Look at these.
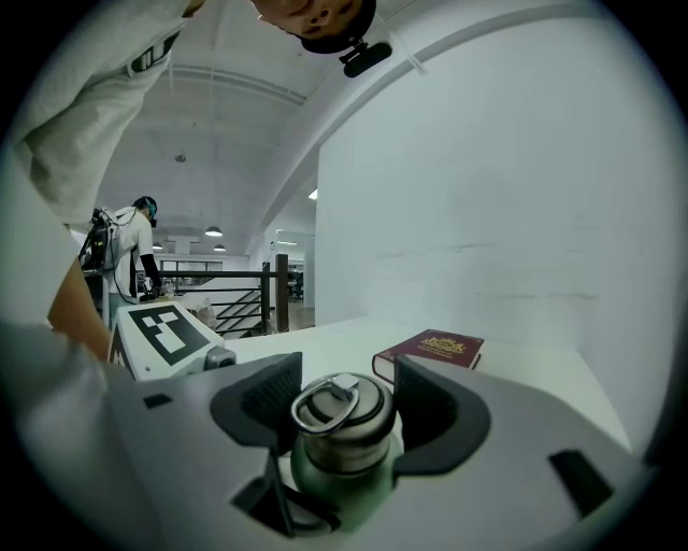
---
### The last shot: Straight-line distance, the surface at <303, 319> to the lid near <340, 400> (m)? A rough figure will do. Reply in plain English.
That's roughly 3.99 m.

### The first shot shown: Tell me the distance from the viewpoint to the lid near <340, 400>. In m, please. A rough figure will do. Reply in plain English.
0.08 m.

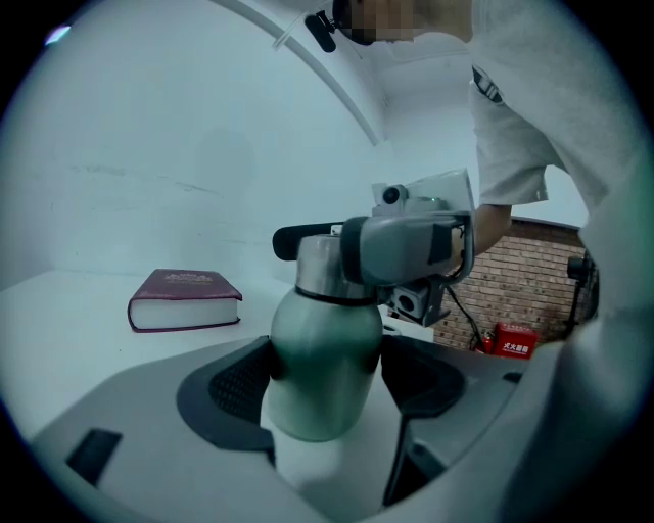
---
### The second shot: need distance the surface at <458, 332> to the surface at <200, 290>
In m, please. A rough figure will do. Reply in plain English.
Roughly 1.80 m.

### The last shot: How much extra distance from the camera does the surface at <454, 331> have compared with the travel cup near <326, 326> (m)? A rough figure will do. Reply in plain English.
By about 1.05 m.

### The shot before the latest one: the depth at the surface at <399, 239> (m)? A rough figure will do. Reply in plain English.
Estimated at 0.65 m.

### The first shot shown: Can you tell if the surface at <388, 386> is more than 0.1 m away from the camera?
yes

